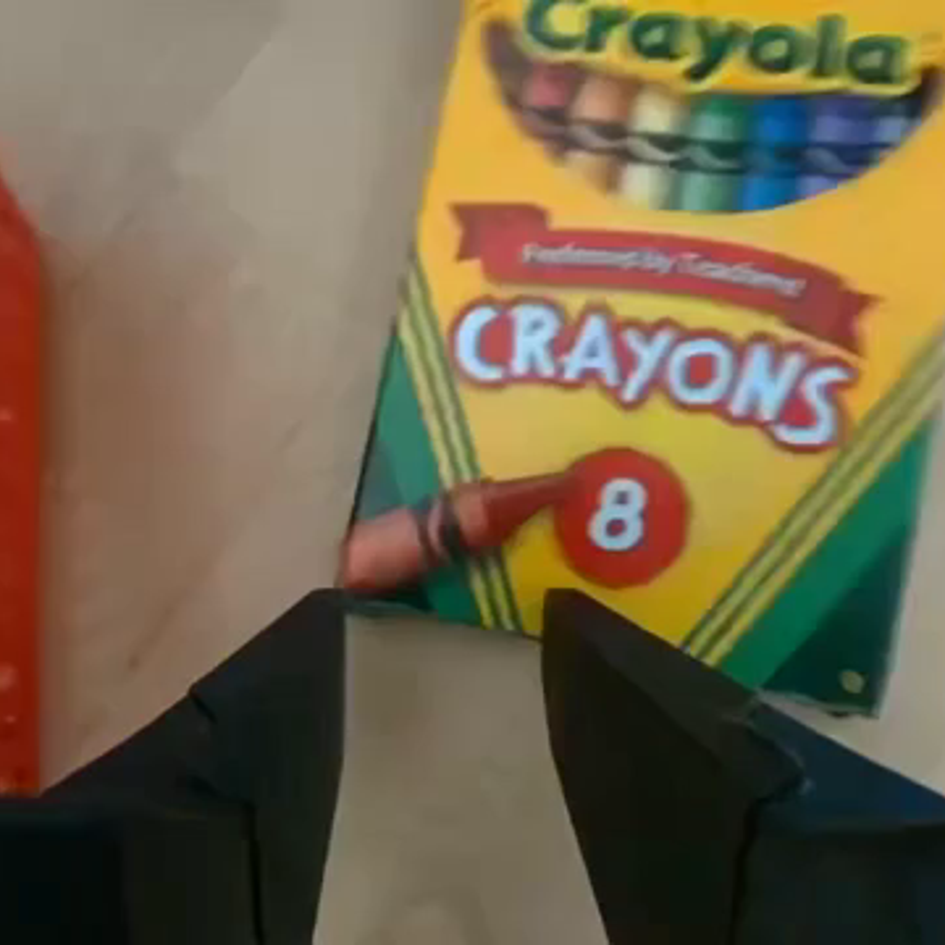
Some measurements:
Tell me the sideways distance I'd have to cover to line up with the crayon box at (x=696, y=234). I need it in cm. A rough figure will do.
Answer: Right: 3 cm
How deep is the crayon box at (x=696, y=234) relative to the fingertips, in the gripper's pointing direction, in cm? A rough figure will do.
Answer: Roughly 2 cm
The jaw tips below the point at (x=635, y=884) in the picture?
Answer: No
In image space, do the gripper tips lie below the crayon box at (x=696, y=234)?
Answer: Yes
